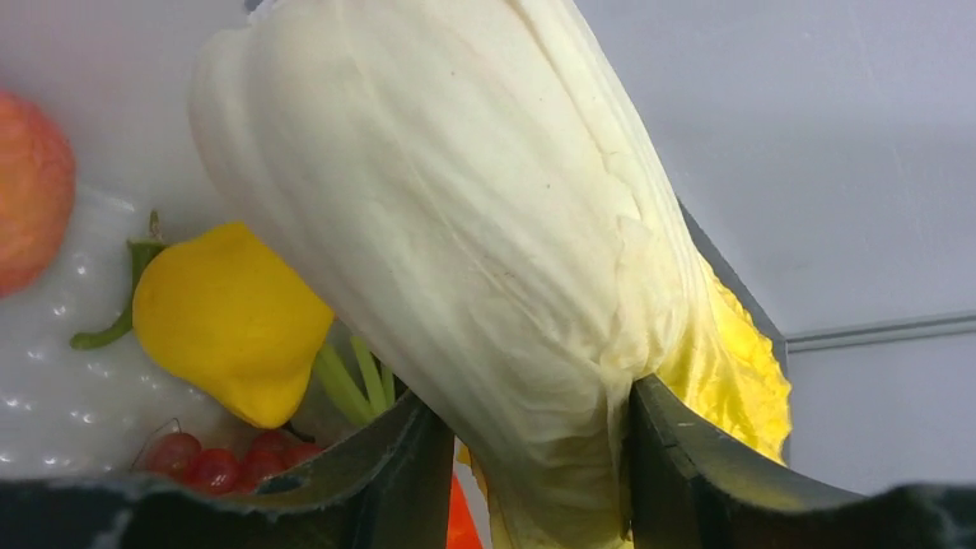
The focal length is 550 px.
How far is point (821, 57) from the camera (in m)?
0.53
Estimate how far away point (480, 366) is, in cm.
9.9
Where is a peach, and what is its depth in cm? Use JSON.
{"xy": [34, 149], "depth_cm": 16.3}
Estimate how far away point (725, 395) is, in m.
0.14
